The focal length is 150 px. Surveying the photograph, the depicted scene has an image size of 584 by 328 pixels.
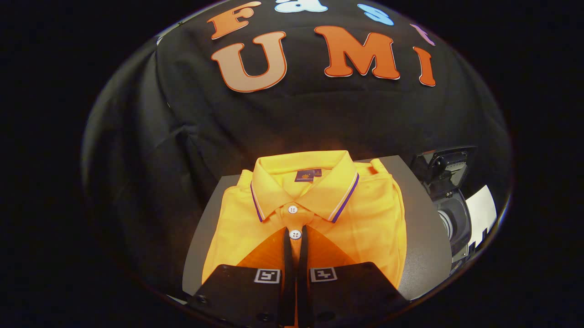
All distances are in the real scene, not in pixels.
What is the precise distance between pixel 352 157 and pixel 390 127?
292 mm

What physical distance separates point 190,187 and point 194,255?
1.875ft

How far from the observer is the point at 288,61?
428mm

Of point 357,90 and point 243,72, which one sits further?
point 357,90

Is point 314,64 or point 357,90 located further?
point 357,90

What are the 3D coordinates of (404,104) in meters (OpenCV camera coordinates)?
(0.554, -0.367, 0.520)

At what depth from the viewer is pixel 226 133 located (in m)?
0.663

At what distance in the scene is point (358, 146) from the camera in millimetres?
713

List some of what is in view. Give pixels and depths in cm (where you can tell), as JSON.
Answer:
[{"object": "small dark toy-like washing machine", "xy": [451, 214]}, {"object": "black cloth wall", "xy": [182, 136], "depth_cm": 51.4}, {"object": "small dark label", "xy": [308, 175]}, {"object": "dark grey tabletop", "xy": [422, 246]}, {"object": "folded bright orange polo shirt", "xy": [365, 218]}, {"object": "white panel", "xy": [481, 212]}]

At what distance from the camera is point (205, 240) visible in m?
0.167

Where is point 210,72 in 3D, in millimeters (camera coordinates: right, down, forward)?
(-386, -490, 430)

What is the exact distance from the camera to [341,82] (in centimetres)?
48.8

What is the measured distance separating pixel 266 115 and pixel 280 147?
0.654ft

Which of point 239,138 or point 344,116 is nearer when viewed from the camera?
point 344,116

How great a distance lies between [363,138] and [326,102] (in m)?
0.285

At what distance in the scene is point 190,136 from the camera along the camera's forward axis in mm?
551

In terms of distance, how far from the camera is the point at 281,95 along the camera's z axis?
0.542 meters

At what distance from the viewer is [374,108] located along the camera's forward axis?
0.561m
